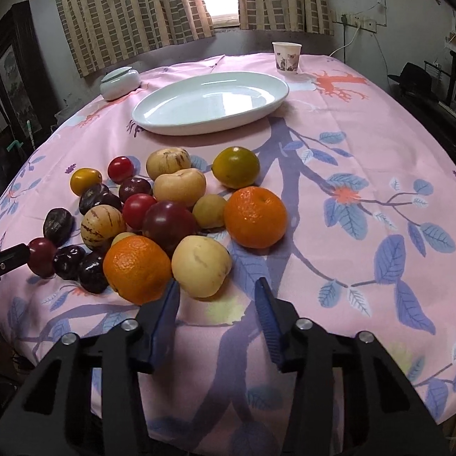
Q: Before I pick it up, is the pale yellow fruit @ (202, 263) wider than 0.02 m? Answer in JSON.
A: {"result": true}
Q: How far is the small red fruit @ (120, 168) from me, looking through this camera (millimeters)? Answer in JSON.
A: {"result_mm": 224}
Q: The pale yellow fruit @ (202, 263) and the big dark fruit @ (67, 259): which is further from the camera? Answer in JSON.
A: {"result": "big dark fruit"}
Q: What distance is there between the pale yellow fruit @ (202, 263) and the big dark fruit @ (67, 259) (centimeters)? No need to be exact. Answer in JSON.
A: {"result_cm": 13}
